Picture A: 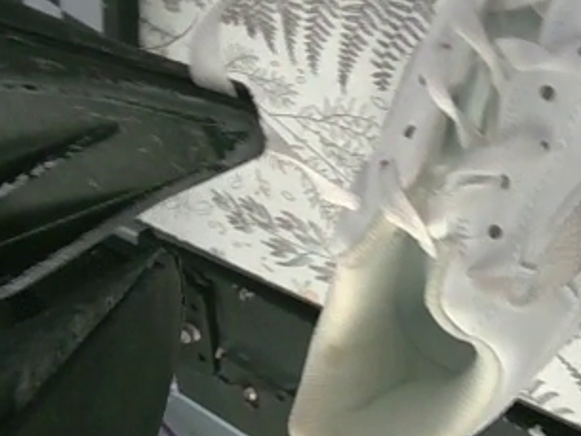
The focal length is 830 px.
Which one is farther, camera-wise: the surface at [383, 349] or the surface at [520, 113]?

the surface at [383, 349]

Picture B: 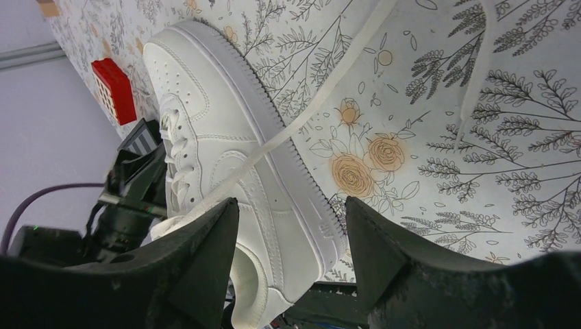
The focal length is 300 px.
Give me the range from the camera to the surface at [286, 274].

24.6 cm

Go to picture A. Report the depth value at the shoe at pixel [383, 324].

27.6 cm

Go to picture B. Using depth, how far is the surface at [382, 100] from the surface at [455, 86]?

4.4 cm

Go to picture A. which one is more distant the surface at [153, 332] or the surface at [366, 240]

the surface at [366, 240]

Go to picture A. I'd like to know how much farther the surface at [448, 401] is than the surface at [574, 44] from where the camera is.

7.5 cm

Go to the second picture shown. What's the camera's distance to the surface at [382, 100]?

18.9 cm

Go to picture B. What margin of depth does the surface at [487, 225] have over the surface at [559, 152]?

4.1 cm

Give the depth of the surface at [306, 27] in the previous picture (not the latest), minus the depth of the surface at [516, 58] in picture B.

23.8 cm

